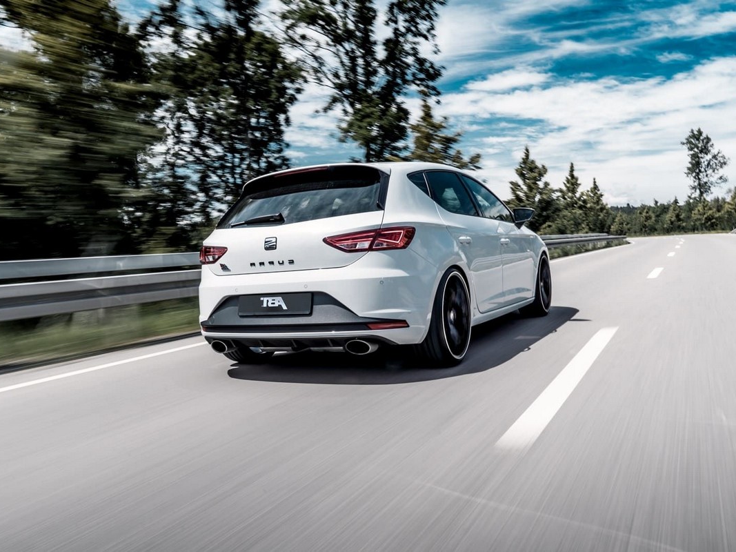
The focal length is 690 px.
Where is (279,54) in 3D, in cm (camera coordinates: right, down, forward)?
(-222, -556, 1723)

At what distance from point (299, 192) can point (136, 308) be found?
3959 mm

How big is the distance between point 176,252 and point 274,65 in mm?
6959

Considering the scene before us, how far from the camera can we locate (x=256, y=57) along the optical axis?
1629 centimetres

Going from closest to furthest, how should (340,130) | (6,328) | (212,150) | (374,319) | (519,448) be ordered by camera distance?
(519,448) → (374,319) → (6,328) → (212,150) → (340,130)

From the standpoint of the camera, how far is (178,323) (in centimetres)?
841

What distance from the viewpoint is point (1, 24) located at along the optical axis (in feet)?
30.9

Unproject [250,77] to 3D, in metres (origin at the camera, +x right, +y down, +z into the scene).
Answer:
(-2.81, -4.73, 16.33)

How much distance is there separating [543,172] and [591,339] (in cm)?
6770

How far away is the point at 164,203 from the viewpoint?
11904mm

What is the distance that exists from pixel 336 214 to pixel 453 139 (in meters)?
19.3

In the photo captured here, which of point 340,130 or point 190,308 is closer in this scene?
point 190,308

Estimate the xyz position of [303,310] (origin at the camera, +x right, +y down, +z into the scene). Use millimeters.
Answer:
(-450, 242, 4760)

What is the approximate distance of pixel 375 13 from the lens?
2186 centimetres

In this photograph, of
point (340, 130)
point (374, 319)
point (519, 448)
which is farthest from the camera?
point (340, 130)

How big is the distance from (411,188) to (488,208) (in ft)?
5.96

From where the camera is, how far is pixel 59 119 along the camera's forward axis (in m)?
8.85

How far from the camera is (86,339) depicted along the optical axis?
279 inches

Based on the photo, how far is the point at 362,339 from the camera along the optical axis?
4692 millimetres

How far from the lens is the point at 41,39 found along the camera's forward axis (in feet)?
28.6

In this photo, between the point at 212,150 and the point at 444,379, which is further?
the point at 212,150

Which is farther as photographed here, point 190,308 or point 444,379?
point 190,308

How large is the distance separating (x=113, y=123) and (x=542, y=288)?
20.2 feet
